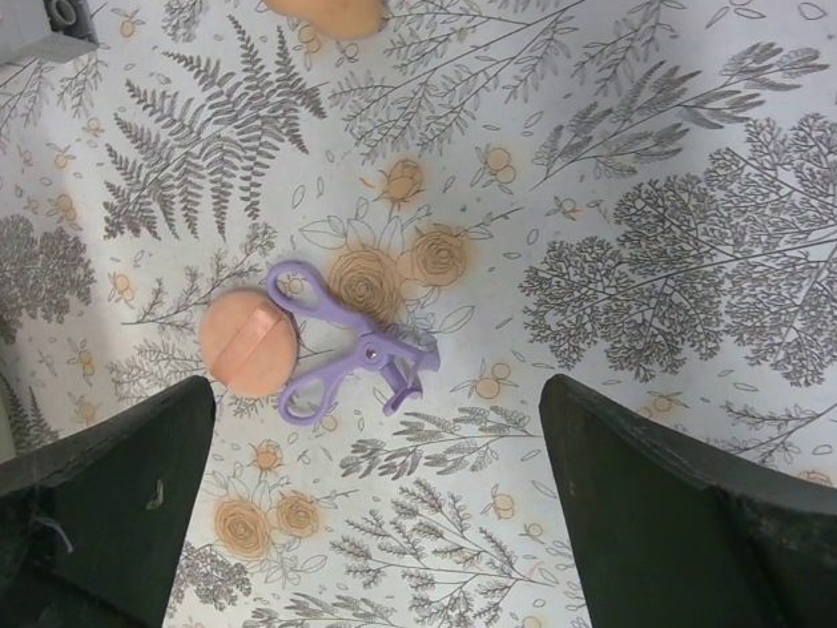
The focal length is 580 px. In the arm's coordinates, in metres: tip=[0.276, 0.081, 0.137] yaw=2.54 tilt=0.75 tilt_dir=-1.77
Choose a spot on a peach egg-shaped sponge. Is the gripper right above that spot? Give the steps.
Peach egg-shaped sponge: at (246, 333)
Going straight down, the gripper lands at: (475, 302)
Gap right in the picture ≈ -0.118 m
Gap up in the picture ≈ -0.020 m
Picture right, in the arm's axes = (cos(yaw), sin(yaw)) = (cos(2.54), sin(2.54)) = (-0.824, 0.566)
Picture up, in the arm's axes = (-sin(yaw), cos(yaw)) = (-0.566, -0.824)
Move = gap right · picture right + gap up · picture up = -0.118 · (-0.824, 0.566) + (-0.020) · (-0.566, -0.824) = (0.109, -0.050) m
Target = tip + move = (0.276, 0.081) + (0.109, -0.050) = (0.385, 0.031) m
Distance to move = √(0.109² + (-0.050)²) = 0.120 m
Lined up (within 0.02 m)? 0.120 ≥ 0.02, so no
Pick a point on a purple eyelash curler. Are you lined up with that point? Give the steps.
Purple eyelash curler: at (379, 353)
Going straight down, the gripper lands at: (475, 302)
Gap right in the picture ≈ -0.044 m
Gap up in the picture ≈ -0.026 m
Picture right, in the arm's axes = (cos(yaw), sin(yaw)) = (cos(2.54), sin(2.54)) = (-0.824, 0.566)
Picture up, in the arm's axes = (-sin(yaw), cos(yaw)) = (-0.566, -0.824)
Move = gap right · picture right + gap up · picture up = -0.044 · (-0.824, 0.566) + (-0.026) · (-0.566, -0.824) = (0.051, -0.003) m
Target = tip + move = (0.276, 0.081) + (0.051, -0.003) = (0.327, 0.078) m
Distance to move = √(0.051² + (-0.003)²) = 0.051 m
Lined up (within 0.02 m)? 0.051 ≥ 0.02, so no
